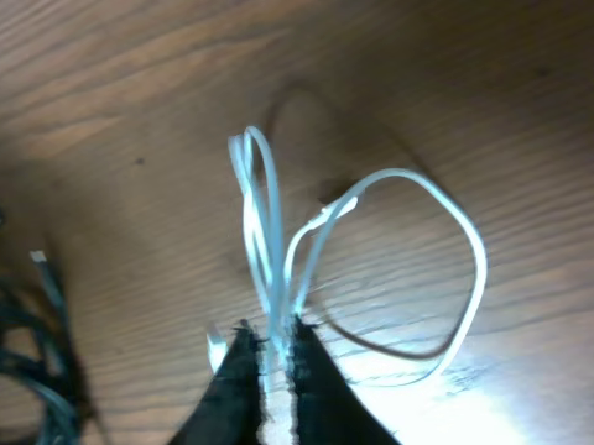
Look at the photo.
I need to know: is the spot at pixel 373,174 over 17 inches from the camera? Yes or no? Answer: no
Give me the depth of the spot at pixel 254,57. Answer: 8.1 inches
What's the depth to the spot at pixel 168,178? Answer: 8.5 inches
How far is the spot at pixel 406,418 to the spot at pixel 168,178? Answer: 6.7 inches
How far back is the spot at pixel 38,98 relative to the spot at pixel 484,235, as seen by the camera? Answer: 1.9 inches
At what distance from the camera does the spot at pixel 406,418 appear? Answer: 7.6 inches
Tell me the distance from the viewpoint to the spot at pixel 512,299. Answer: 7.2 inches
